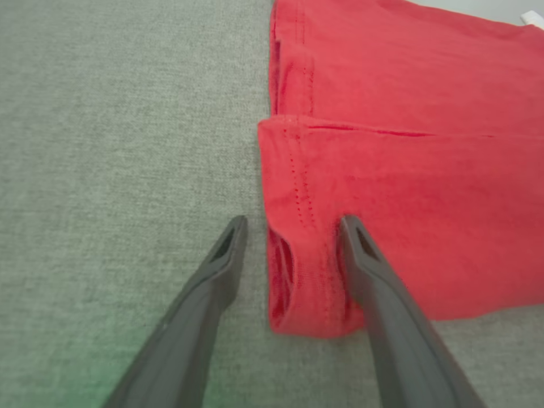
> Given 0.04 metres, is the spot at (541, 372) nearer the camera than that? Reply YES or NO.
NO
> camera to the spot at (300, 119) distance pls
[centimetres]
12.7
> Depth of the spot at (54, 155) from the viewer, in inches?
4.3
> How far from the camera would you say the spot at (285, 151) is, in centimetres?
11.7
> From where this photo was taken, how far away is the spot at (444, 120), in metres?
0.148
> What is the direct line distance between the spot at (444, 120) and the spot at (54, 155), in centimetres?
18.6
